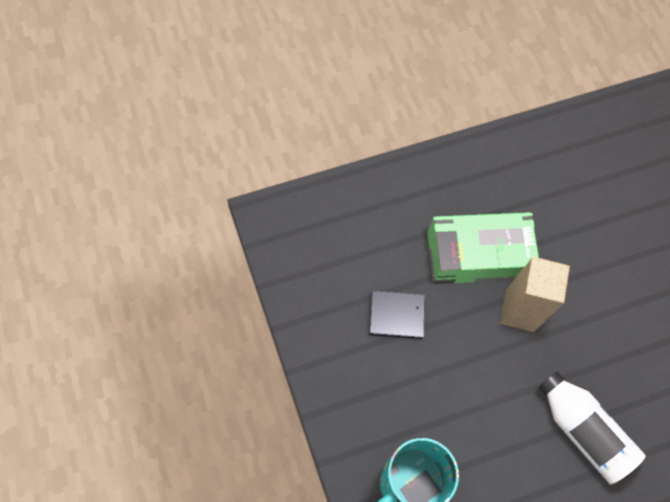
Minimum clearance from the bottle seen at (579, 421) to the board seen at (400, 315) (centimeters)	14.7 cm
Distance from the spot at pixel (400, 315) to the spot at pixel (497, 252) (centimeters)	14.2 cm
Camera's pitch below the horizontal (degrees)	69 deg
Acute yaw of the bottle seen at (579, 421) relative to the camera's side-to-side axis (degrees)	52 deg
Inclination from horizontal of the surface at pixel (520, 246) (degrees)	0 deg
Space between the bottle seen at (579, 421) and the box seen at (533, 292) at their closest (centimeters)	5.7 cm
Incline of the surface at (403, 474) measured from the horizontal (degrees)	0 deg
